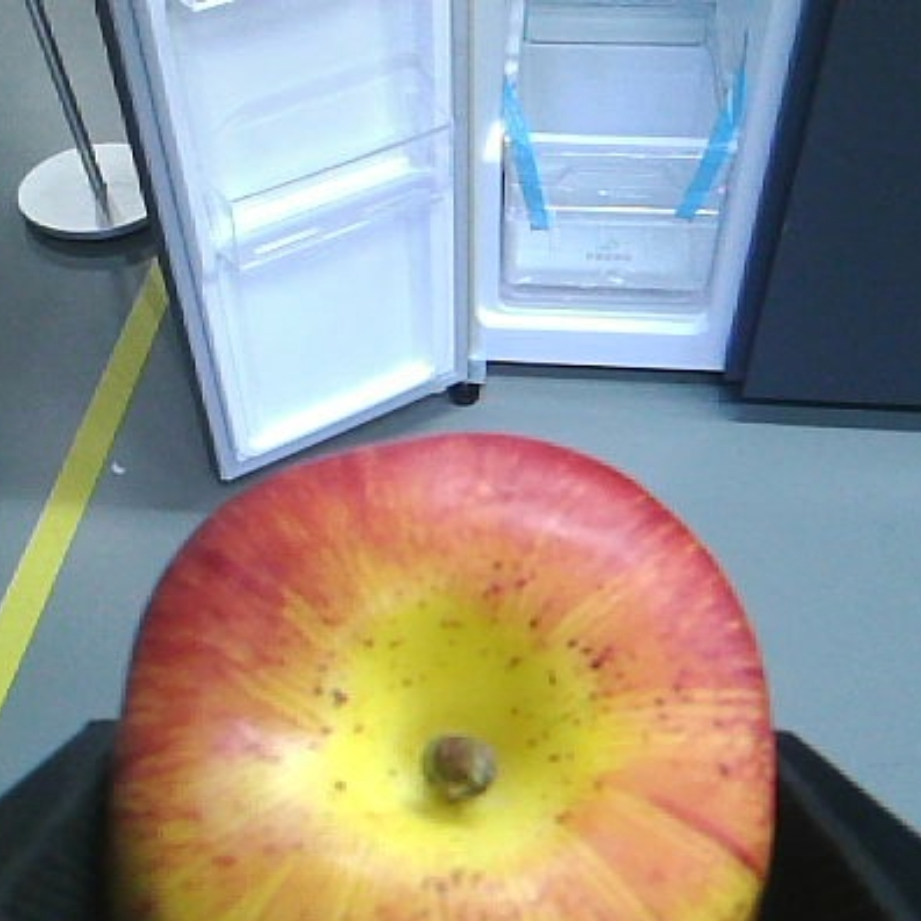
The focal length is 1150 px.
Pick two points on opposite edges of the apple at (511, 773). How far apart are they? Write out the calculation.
Actual size ~ 5.9 cm
Endpoints: (113, 778), (774, 771)
Apparent size = sqrt((774 - 113)**2 + (778 - 771)**2) = 661 px
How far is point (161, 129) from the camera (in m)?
1.109
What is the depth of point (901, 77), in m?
1.238
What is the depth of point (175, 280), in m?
1.256
